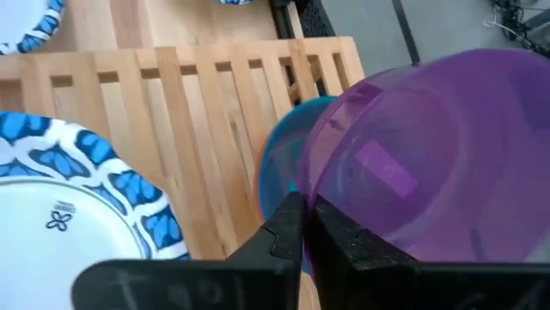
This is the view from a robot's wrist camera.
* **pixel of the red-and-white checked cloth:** Red-and-white checked cloth not visible
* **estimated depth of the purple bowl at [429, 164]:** 13.8 cm
